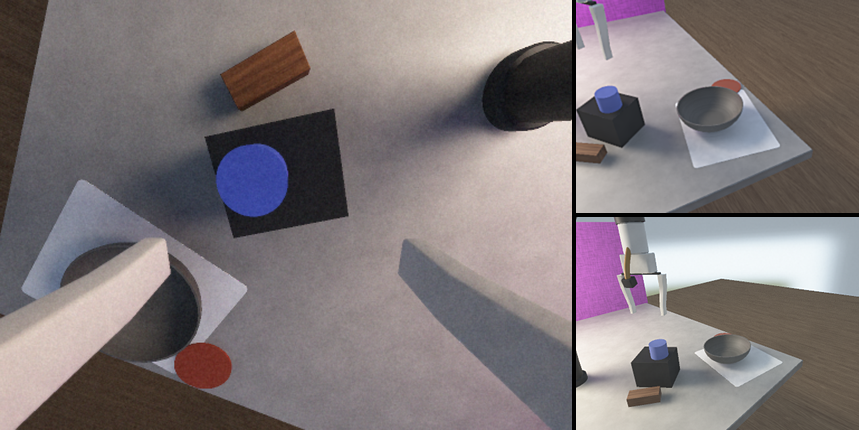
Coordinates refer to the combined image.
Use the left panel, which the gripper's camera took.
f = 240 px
Does the coaster lie on the left-hand or right-hand side of the gripper?
left

Camera distance of the cylinder, in cm? Just the number.
18.2

relative position of the block seen at column 266, row 72 wrt fingertips in gripper coords
Give it in cm.
1.9 to the left, 11.5 up and 19.8 forward

